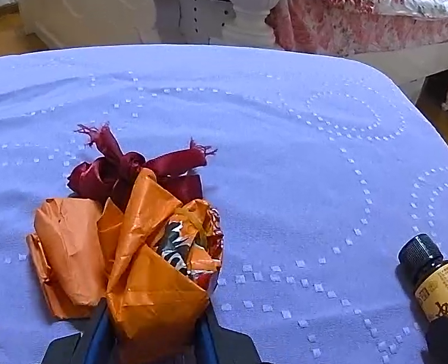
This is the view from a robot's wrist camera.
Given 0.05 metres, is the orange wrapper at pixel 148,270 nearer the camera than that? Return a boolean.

false

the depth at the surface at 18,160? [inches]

7.2

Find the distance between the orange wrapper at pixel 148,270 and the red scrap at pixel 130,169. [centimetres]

5.5

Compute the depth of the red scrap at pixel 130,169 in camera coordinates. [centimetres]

14.5

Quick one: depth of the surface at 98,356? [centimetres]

8.5

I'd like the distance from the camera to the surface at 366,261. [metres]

0.160

